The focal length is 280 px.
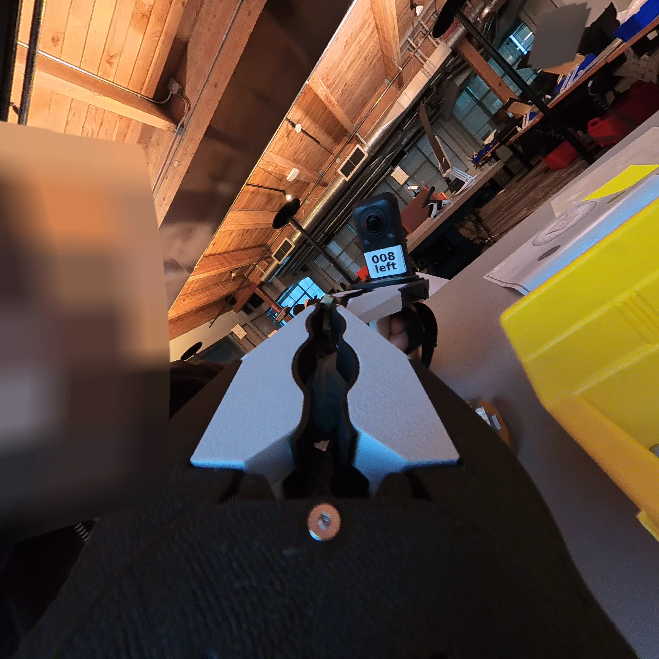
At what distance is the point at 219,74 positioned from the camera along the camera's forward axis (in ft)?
8.36

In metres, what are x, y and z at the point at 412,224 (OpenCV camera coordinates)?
(0.853, -1.072, 2.835)

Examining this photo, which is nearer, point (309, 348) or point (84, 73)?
point (309, 348)

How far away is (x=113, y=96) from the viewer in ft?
7.13

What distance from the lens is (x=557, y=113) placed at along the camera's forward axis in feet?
9.13

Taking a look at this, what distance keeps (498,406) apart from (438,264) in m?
1.84

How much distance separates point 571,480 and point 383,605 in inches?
7.23

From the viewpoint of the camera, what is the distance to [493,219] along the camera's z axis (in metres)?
4.25

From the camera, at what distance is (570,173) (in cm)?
312.0

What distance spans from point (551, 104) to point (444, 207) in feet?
6.53

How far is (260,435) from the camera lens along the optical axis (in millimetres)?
70

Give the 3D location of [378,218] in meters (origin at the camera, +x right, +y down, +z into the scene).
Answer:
(0.048, -0.108, 0.269)

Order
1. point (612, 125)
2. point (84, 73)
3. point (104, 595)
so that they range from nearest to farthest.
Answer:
1. point (104, 595)
2. point (84, 73)
3. point (612, 125)

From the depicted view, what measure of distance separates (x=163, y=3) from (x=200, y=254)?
2.05 metres

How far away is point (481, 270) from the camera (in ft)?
1.87

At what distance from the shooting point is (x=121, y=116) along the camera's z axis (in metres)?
2.56

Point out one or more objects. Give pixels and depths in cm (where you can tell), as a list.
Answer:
- grey table [481, 321]: 39.8 cm
- small built assembly [490, 419]

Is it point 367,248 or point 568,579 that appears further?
point 367,248
